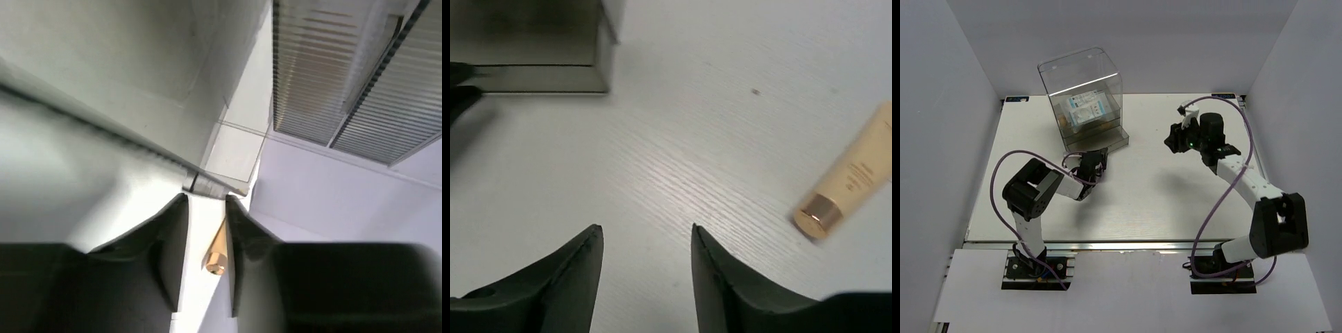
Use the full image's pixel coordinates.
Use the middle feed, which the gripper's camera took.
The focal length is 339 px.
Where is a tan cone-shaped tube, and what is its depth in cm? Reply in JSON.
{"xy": [862, 173], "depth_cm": 27.3}
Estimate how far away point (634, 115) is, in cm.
33.6
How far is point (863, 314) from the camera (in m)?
0.033
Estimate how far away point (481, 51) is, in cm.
36.9
